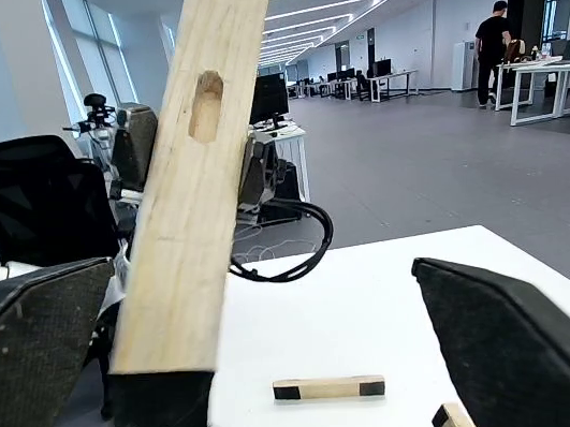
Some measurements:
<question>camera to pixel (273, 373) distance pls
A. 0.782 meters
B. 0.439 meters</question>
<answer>B. 0.439 meters</answer>
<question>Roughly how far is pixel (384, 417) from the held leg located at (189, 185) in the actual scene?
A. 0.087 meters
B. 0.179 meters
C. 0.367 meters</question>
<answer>C. 0.367 meters</answer>
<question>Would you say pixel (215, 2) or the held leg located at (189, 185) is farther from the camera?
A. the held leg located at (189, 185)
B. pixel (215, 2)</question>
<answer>B. pixel (215, 2)</answer>
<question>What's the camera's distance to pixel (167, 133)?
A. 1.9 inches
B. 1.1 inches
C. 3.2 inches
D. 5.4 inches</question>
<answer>D. 5.4 inches</answer>
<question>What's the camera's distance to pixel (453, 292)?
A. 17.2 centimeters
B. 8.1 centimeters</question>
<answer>B. 8.1 centimeters</answer>
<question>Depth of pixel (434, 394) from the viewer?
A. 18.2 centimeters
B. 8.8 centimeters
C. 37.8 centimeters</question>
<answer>C. 37.8 centimeters</answer>
